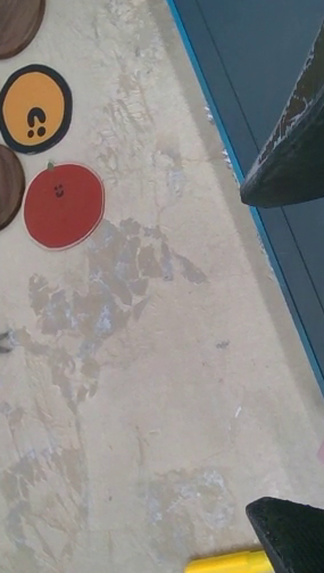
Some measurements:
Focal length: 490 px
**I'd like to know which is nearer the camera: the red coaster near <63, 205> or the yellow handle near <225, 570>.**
yellow handle

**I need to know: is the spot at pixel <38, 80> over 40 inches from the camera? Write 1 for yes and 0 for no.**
0

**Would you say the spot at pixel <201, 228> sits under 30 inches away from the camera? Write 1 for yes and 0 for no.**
1

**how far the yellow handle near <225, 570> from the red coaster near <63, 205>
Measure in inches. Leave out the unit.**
13

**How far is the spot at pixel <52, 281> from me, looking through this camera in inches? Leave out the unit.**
18

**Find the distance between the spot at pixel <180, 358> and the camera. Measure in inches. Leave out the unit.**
16

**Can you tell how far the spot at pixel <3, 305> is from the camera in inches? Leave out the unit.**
19

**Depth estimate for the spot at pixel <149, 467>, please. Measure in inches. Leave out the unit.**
16

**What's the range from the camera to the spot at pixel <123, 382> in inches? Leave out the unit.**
16

